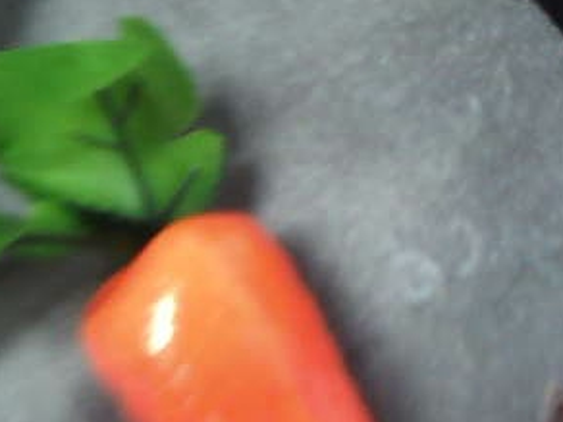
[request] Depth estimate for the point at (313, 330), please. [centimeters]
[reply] 15.0 centimeters
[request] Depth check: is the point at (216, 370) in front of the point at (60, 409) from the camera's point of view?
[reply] yes
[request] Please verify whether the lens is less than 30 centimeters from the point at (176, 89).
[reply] yes
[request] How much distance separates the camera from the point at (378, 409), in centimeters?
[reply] 18.0 centimeters
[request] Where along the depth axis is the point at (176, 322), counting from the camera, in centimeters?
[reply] 14.3 centimeters
